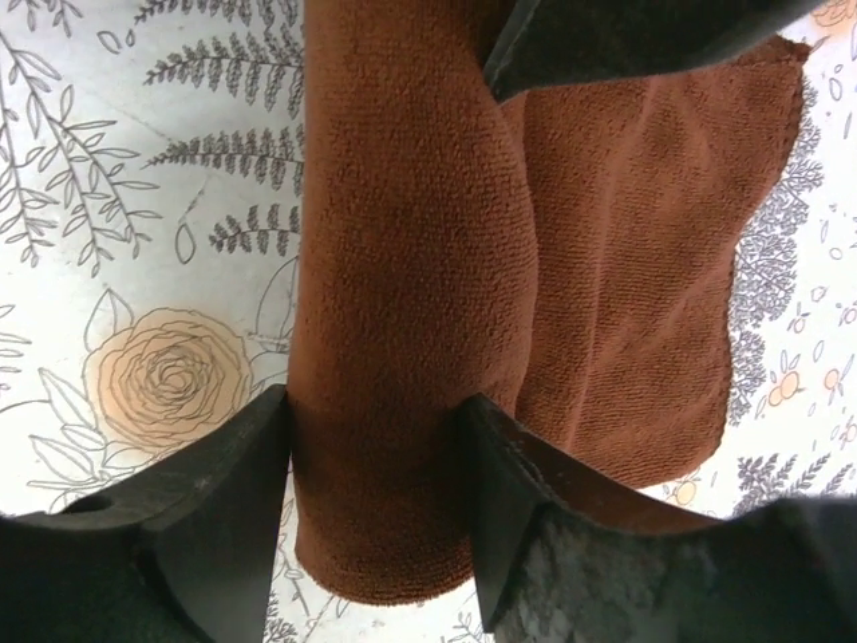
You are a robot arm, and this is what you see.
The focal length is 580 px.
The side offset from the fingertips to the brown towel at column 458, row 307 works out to 17 millimetres right.
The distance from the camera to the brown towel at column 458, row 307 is 115 millimetres.
